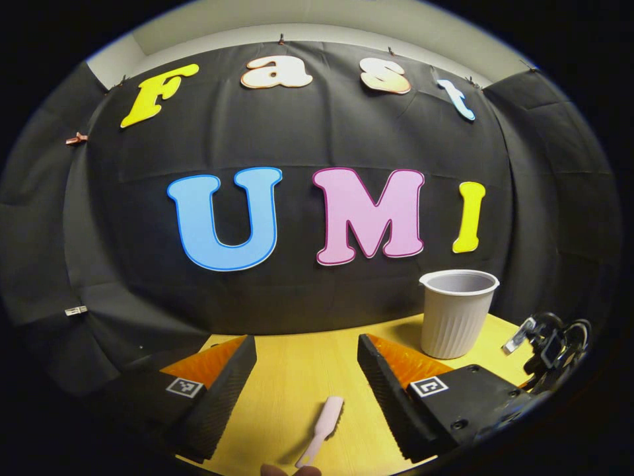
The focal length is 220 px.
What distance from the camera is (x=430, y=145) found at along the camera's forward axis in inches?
21.83

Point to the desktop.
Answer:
(302, 377)

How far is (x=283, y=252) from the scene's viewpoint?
54.4cm

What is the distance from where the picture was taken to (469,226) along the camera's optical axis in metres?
0.63

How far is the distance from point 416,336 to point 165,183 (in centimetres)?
93.4

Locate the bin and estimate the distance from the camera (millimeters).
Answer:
[456, 311], 426 millimeters

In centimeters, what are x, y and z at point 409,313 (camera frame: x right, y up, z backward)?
(34.8, -31.3, -68.3)

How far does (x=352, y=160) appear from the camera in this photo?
0.53 meters

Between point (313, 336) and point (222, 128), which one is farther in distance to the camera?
point (313, 336)

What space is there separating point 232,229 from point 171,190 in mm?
215

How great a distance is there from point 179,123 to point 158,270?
0.50m

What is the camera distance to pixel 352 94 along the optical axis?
50.9 centimetres

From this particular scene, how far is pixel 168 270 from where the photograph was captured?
48.8cm

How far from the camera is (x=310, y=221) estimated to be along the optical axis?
536mm

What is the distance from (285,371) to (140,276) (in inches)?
21.49

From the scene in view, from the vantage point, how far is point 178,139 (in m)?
0.44

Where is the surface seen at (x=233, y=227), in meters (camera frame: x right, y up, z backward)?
(-0.208, 0.030, -0.496)

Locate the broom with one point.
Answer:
(323, 427)

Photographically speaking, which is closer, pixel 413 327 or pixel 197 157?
pixel 197 157
